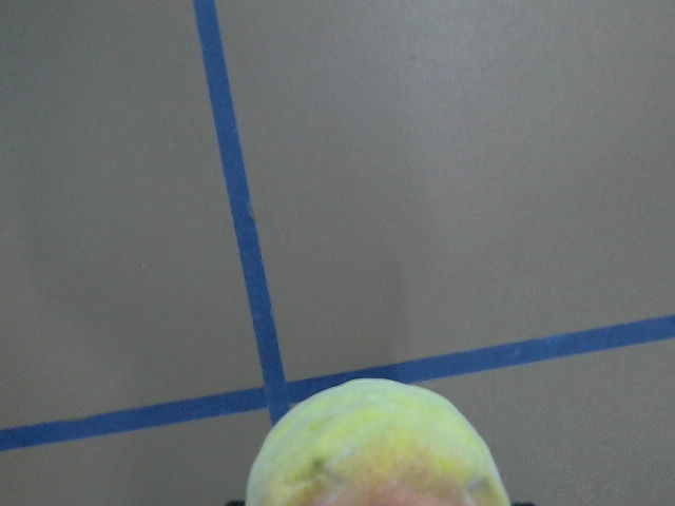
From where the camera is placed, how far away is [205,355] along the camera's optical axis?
0.22 meters

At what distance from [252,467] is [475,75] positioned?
0.20 metres

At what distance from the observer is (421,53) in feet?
0.73

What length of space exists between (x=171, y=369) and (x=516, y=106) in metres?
0.20

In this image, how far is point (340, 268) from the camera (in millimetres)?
223

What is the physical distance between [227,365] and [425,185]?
123 mm

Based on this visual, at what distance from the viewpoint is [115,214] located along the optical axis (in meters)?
0.23

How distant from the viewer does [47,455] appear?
0.23 meters

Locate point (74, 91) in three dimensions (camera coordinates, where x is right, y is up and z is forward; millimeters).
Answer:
(-126, 77, 232)

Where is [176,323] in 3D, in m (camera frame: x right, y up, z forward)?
(-0.075, -0.033, 0.225)

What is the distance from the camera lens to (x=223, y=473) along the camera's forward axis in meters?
0.22

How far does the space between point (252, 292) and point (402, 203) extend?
0.08m

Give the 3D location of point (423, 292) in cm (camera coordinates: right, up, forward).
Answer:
(3.9, -1.9, 22.0)

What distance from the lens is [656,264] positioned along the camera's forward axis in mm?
215

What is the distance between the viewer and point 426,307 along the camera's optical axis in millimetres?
220

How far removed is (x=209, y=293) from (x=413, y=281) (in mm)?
94

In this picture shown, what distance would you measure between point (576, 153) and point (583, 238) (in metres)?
0.04

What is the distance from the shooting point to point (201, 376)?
0.22 m
